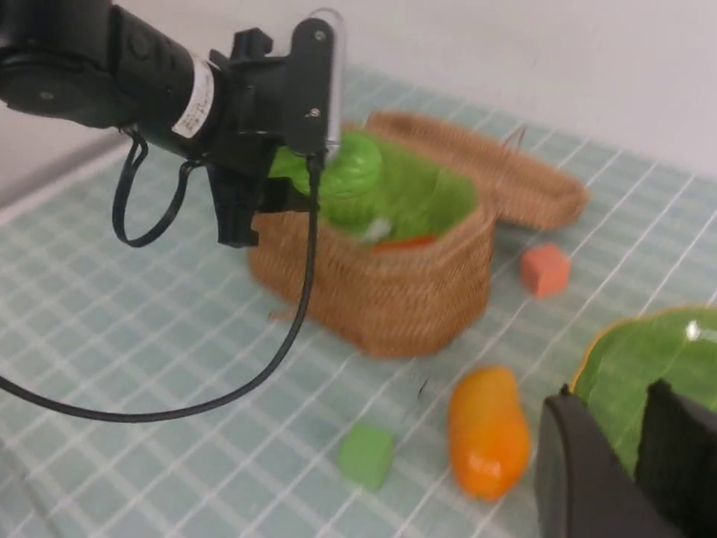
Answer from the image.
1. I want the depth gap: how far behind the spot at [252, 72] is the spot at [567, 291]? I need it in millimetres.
In this image, the spot at [567, 291] is behind the spot at [252, 72] by roughly 310 mm.
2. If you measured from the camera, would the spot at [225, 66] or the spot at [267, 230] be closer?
Of the spot at [225, 66] and the spot at [267, 230], nearest the camera position is the spot at [225, 66].
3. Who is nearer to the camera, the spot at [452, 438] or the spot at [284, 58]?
Of the spot at [452, 438] and the spot at [284, 58], the shallower in depth is the spot at [284, 58].
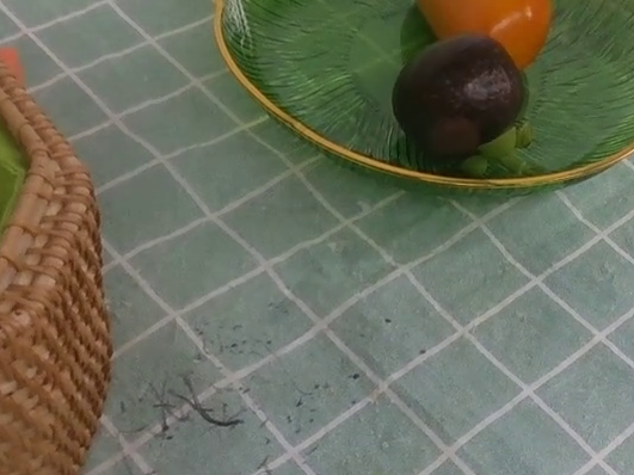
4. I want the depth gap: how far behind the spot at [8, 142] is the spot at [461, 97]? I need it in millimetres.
In this image, the spot at [461, 97] is behind the spot at [8, 142] by roughly 127 mm.
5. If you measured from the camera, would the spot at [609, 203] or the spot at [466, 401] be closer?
Of the spot at [609, 203] and the spot at [466, 401], nearest the camera position is the spot at [466, 401].
